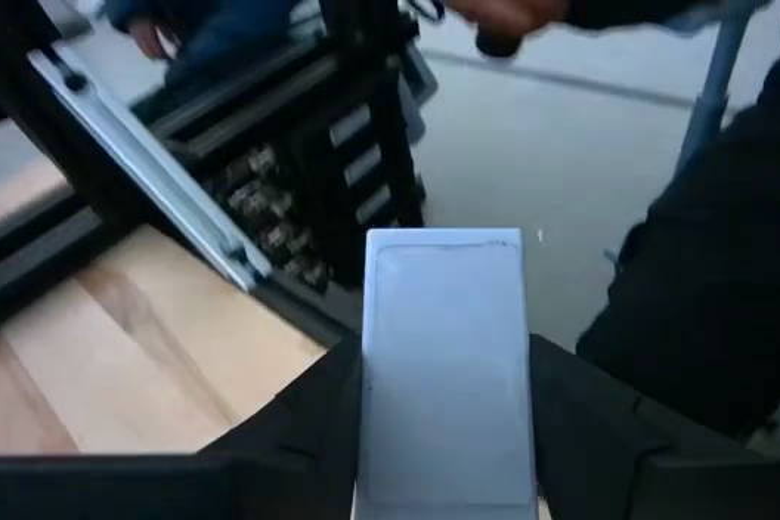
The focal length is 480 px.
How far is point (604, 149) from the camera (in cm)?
140.8
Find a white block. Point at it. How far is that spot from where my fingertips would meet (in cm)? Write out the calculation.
Where the fingertips would meet: at (446, 353), depth ≈ 11.0 cm
White block: at (445, 460), depth ≈ 8.4 cm
Ahead = object depth − fingertip depth = 8.4 − 11.0 = -2.6 cm
Right of the fingertips ≈ -0.2 cm
Down from the fingertips ≈ 1.4 cm
Straight-line distance = √(ahead² + right² + down²) = √((-2.6)² + (-0.2)² + 1.4²) = 3.0 cm
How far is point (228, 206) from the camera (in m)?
0.310
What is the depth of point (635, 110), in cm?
151.1
